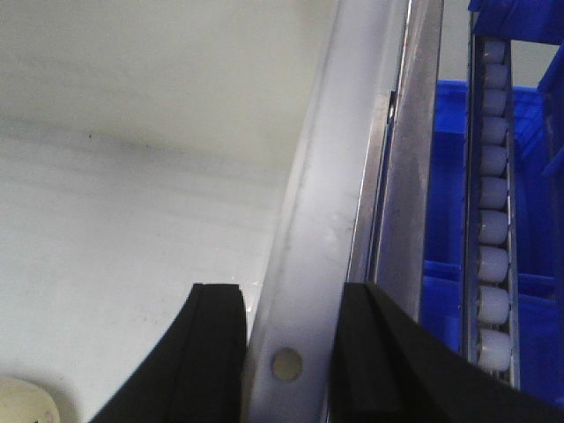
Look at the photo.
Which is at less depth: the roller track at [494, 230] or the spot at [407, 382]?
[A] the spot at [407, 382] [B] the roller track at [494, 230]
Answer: [A] the spot at [407, 382]
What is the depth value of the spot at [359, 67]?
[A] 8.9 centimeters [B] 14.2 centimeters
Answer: [B] 14.2 centimeters
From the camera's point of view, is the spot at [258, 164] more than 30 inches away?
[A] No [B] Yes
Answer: [A] No
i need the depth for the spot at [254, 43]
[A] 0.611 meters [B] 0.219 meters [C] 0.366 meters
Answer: [B] 0.219 meters
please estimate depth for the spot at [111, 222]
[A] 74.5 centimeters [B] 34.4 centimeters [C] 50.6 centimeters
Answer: [B] 34.4 centimeters
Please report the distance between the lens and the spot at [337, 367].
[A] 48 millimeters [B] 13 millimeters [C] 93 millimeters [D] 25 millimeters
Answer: [C] 93 millimeters
